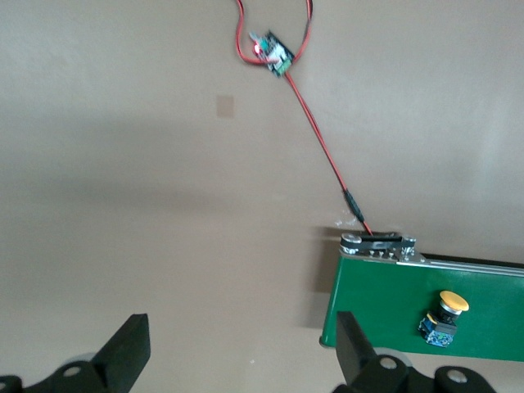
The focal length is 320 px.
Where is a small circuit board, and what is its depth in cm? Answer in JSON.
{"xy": [268, 48], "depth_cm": 41.6}
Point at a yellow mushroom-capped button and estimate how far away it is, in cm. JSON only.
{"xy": [455, 302], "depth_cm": 45.1}
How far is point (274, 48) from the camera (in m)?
0.415
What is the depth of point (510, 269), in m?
0.481
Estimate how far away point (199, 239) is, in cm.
49.5
